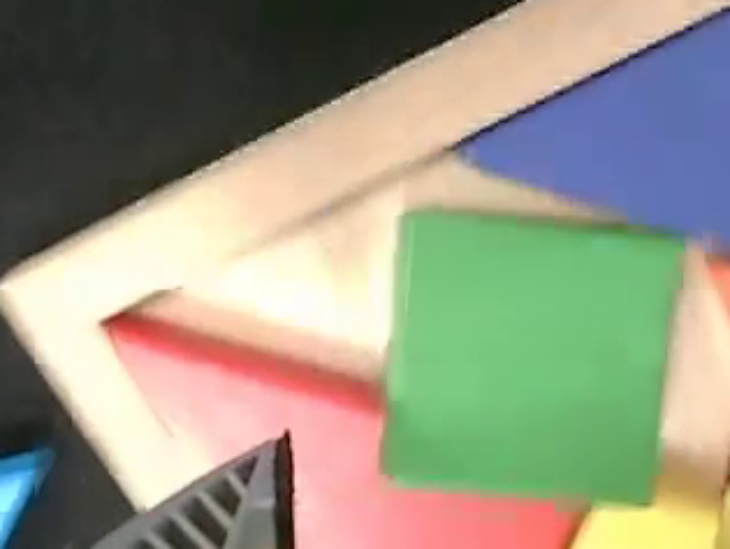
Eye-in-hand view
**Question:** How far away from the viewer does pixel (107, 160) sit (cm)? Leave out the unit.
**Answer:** 13.7

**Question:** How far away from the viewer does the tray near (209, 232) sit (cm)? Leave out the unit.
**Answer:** 13.3

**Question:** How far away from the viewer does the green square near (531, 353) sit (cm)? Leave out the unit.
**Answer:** 13.2

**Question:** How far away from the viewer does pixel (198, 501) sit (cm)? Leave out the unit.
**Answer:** 11.4

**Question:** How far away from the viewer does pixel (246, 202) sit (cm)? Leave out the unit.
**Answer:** 13.2

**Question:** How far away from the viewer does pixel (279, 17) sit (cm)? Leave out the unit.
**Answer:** 13.0

